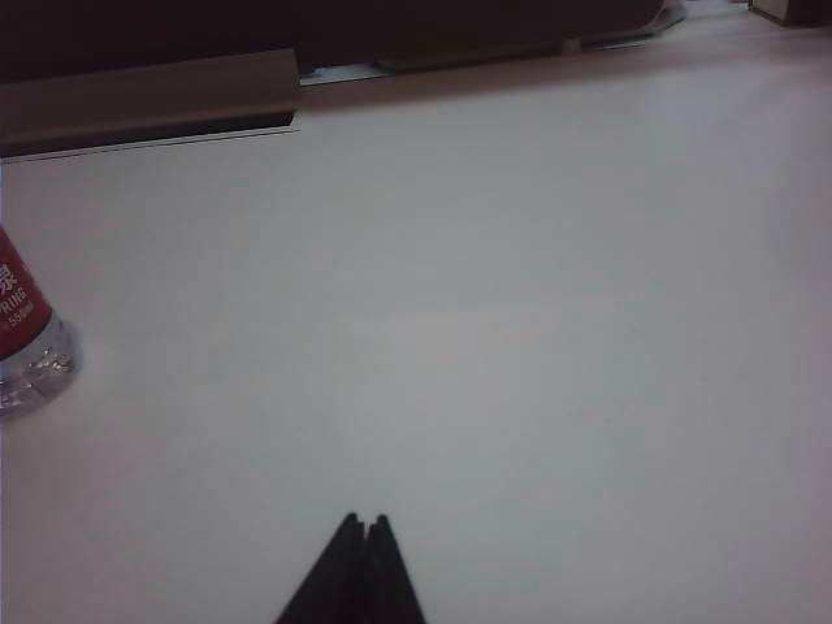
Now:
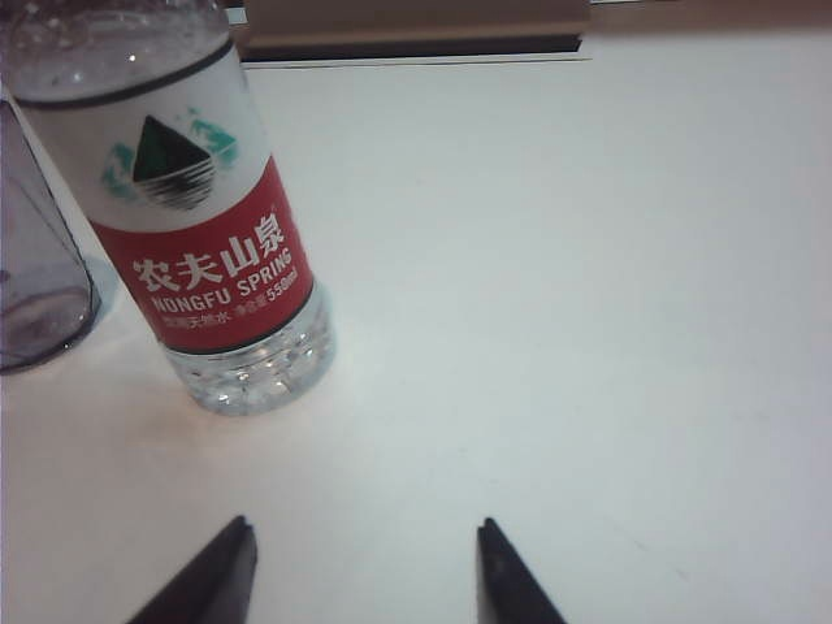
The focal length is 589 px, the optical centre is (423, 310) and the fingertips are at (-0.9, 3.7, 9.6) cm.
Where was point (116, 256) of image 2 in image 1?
out of view
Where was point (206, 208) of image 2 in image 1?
out of view
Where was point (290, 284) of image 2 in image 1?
[28, 313]
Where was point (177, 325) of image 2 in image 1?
out of view
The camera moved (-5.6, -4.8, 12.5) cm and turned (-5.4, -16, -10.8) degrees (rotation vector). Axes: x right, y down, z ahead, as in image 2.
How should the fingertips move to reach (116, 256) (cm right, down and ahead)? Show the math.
Match in image 1: out of view, so can't triangulate
Depth ≈ 18.7 cm
Right of the camera = (x - centre x) · depth / focal length = (116 - 423) · 18.7 / 589 = -9.7 cm
Down from the camera = (y - centre y) · depth / focal length = (256 - 310) · 18.7 / 589 = -1.7 cm
Offset = (right, down, depth) - fingertips = (-9.7, -1.7, 18.7) - (-0.9, 3.7, 9.6) = (-8.8, -5.4, 9.1) cm
Between the fingers? no
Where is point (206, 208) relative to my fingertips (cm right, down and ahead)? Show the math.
Match in image 1: out of view, so can't triangulate
Depth ≈ 17.7 cm
Right of the camera = (x - centre x) · depth / focal length = (206 - 423) · 17.7 / 589 = -6.5 cm
Down from the camera = (y - centre y) · depth / focal length = (208 - 310) · 17.7 / 589 = -3.1 cm
Offset = (right, down, depth) - fingertips = (-6.5, -3.1, 17.7) - (-0.9, 3.7, 9.6) = (-5.6, -6.8, 8.1) cm
Between the fingers? no
